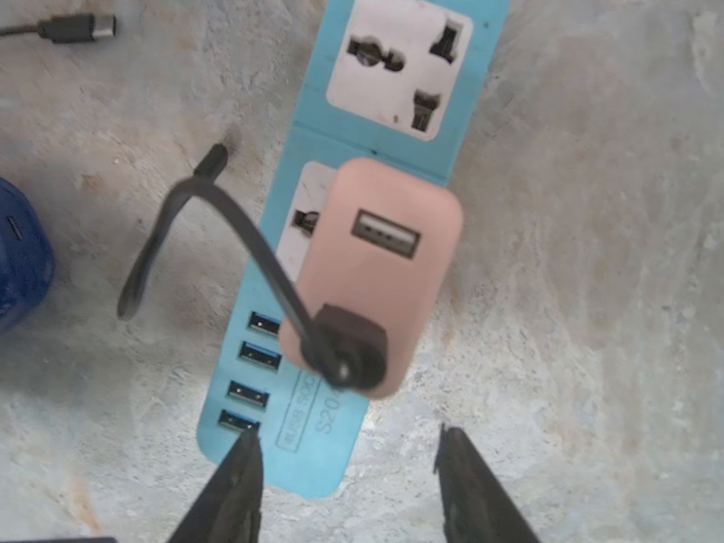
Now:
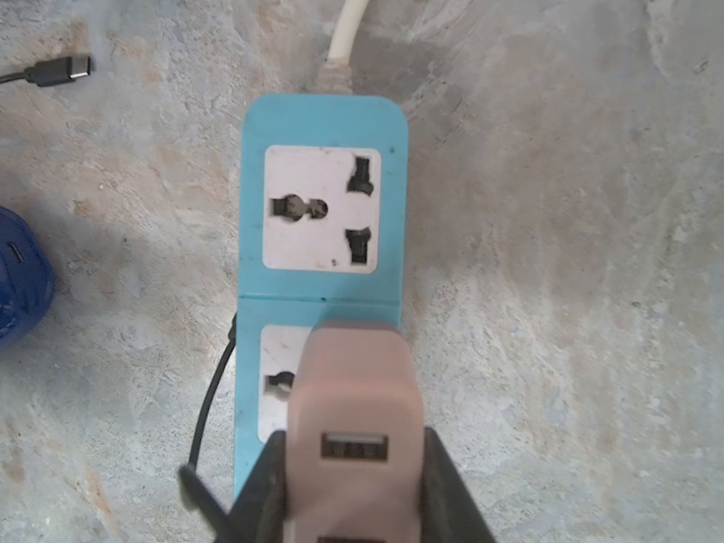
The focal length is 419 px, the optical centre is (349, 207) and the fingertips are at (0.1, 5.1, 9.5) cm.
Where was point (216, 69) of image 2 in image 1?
[258, 43]
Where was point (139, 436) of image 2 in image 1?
[139, 440]
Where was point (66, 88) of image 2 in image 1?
[83, 48]
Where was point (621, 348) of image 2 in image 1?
[650, 351]
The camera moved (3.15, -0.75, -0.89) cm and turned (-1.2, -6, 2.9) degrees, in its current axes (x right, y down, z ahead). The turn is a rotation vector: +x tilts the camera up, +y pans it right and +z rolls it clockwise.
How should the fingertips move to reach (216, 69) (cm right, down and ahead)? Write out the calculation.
Same point in image 1: (258, 43)
Lens distortion: small
Without the rotation = (258, 43) rotated by (1.2, 6, -2.9) degrees = (294, 40)
Disparity in x = 294 - 216 = 78 px
Pixels from centre = 294 - 349 = -55 px
Depth = (focal length * move right - pixels from centre * move ahead) / disparity = (419 * 3.15 - (-55) * (-0.89)) / 78 = (1319.85 - 48.95) / 78 = 1270.9 / 78 = 16.3 cm
Right of the camera ≈ -5.2 cm
Down from the camera ≈ -5.0 cm
Offset = (right, down, depth) - fingertips = (-5.2, -5.0, 16.3) - (0.1, 5.1, 9.5) = (-5.3, -10.1, 6.8) cm
Would the fingertips close on that exact spot? no
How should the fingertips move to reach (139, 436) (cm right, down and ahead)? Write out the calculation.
Same point in image 1: (139, 440)
Lens distortion: small
Without the rotation = (139, 440) rotated by (1.2, 6, -2.9) degrees = (204, 428)
Disparity in x = 204 - 139 = 65 px
Pixels from centre = 204 - 349 = -145 px
Depth = (focal length * move right - pixels from centre * move ahead) / disparity = (419 * 3.15 - (-145) * (-0.89)) / 65 = (1319.85 - 129.05) / 65 = 1190.8 / 65 = 18.3 cm
Right of the camera ≈ -9.2 cm
Down from the camera ≈ 9.3 cm
Offset = (right, down, depth) - fingertips = (-9.2, 9.3, 18.3) - (0.1, 5.1, 9.5) = (-9.3, 4.2, 8.8) cm
Would the fingertips close on that exact spot? no
